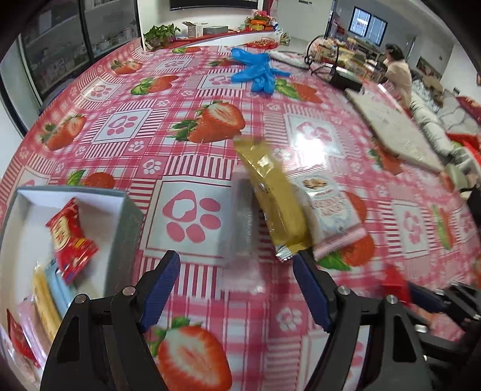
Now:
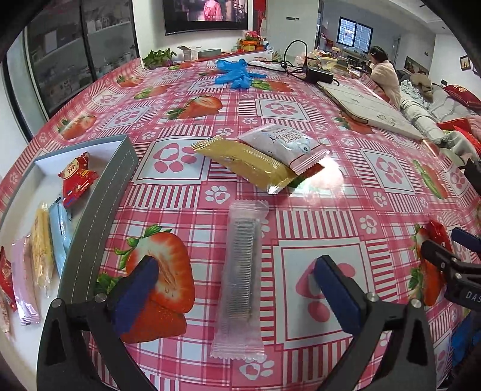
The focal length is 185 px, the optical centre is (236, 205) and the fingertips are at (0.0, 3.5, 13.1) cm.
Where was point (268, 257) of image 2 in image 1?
[297, 349]
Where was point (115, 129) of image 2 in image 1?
[108, 144]
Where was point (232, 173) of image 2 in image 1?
[266, 251]
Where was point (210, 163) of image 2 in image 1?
[238, 231]
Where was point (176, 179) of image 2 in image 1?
[198, 255]
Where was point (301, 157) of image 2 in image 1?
[332, 237]
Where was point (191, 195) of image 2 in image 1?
[220, 281]
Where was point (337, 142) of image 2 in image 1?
[371, 192]
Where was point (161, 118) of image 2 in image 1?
[167, 137]
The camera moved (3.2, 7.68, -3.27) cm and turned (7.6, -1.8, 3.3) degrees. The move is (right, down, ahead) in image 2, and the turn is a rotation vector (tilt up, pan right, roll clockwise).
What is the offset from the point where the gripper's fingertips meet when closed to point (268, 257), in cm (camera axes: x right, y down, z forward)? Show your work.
Same point in image 1: (297, 349)
Lens distortion: too large to triangulate
Estimated depth ≈ 11.6 cm
Right of the camera ≈ 2.1 cm
Down from the camera ≈ 3.4 cm
From the fingertips = (right, down, depth) − fingertips = (2.1, 3.4, 11.6) − (0.0, 3.5, 13.1) = (2.1, -0.1, -1.5) cm
Between the fingers? maybe
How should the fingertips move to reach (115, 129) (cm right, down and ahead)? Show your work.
Same point in image 1: (108, 144)
Lens distortion: too large to triangulate
Estimated depth ≈ 22.2 cm
Right of the camera ≈ -18.6 cm
Down from the camera ≈ -11.7 cm
From the fingertips = (right, down, depth) − fingertips = (-18.6, -11.7, 22.2) − (0.0, 3.5, 13.1) = (-18.6, -15.2, 9.1) cm
Between the fingers? no
